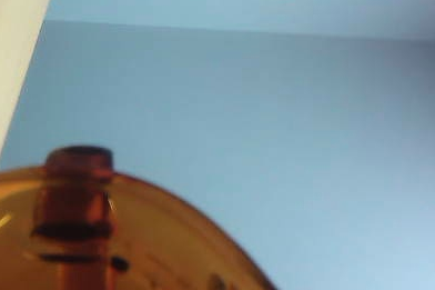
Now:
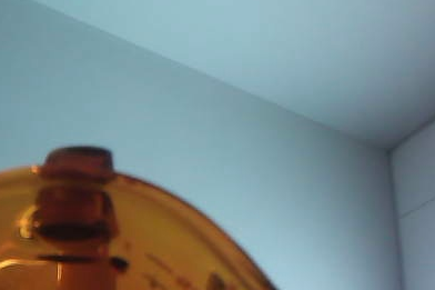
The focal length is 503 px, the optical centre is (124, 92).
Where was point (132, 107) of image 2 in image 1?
[219, 90]
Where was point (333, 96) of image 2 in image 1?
[428, 9]
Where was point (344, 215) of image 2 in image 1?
out of view
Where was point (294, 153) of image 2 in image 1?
[405, 82]
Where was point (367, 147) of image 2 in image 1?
out of view
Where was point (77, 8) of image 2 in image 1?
[134, 14]
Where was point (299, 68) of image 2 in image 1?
out of view
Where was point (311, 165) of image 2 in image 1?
[428, 88]
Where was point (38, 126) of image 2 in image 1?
[134, 137]
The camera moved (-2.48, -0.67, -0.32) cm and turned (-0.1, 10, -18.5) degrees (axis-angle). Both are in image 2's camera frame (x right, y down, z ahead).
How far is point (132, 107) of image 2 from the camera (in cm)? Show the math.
Match in image 1: (219, 90)
Lens distortion: small
With the camera's turn undone = (219, 90) rotated by (0.1, -10, 18.5) degrees = (128, 105)
Shift in x = 128 - 132 = -4 px, too small to triangulate
Depth ≈ 248.4 cm
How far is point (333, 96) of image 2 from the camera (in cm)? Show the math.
Match in image 1: (428, 9)
Lens distortion: small
With the camera's turn undone = (428, 9) rotated by (0.1, -10, 18.5) degrees = (329, 94)
Shift in x = 329 - 333 = -4 px, too small to triangulate
Depth ≈ 267.2 cm
